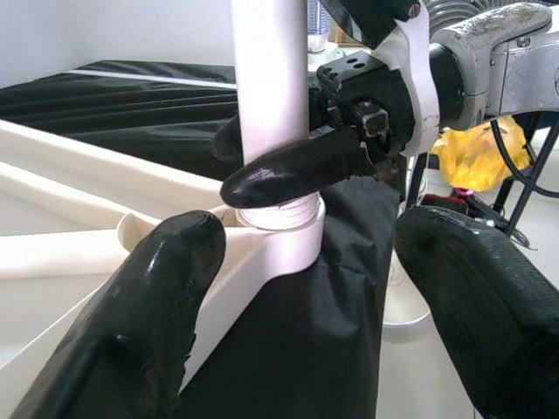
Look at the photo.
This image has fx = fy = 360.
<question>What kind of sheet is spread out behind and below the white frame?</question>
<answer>a black plastic-looking sheet</answer>
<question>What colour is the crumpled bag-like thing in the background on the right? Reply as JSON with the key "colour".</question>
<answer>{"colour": "yellow"}</answer>
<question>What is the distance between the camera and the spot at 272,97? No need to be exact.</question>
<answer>16 cm.</answer>
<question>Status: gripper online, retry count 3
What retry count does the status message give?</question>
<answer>3 retries</answer>
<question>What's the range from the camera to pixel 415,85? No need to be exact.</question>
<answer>17 cm.</answer>
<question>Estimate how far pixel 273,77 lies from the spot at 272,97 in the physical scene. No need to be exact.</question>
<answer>1 cm.</answer>
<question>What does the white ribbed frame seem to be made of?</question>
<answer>It seems to be made of moulded white plastic.</answer>
